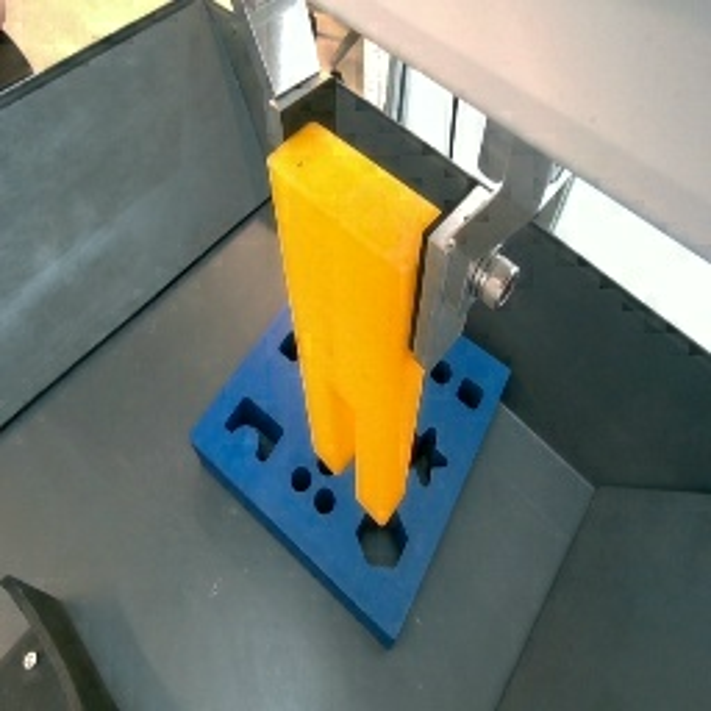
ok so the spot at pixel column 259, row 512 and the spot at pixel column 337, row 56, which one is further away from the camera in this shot the spot at pixel column 337, row 56
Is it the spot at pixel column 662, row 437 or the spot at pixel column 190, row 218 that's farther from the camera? the spot at pixel column 190, row 218
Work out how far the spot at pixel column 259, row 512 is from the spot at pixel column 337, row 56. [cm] ~214.1 cm
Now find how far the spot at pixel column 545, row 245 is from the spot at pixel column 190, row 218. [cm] ~41.9 cm
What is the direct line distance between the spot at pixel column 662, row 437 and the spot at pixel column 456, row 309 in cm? ~36.7 cm
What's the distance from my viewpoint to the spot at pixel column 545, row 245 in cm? ~39.4 cm
